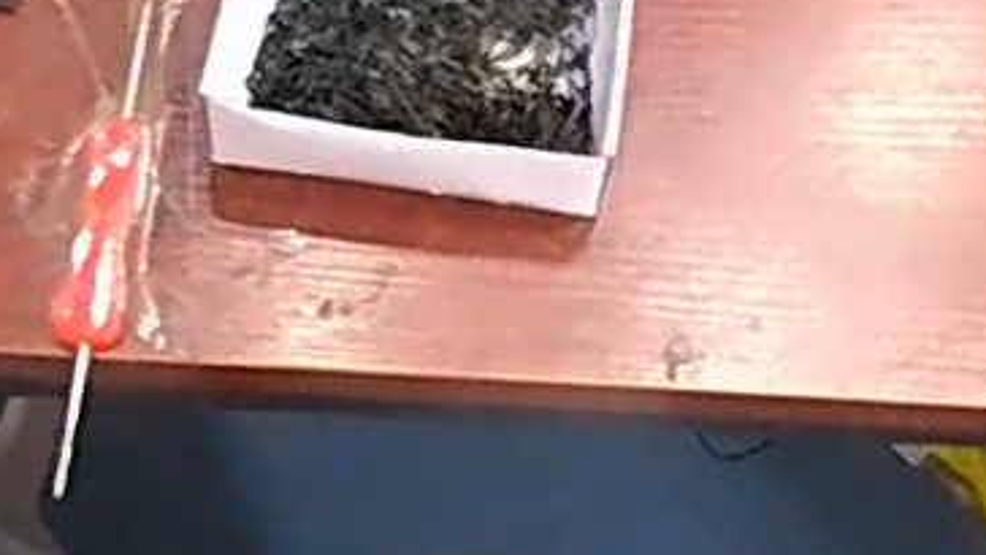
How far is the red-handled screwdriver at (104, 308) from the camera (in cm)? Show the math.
Opposite edges: (108, 118), (60, 500)
True size across the line of sight ≈ 9.5 cm
Size in the image = sqrt((108 - 60)^2 + (500 - 118)^2) = 385 px
Focal length ≈ 1520 px
Depth = focal length * true size / size in the image = 1520 * 9.5 / 385 = 37.5 cm
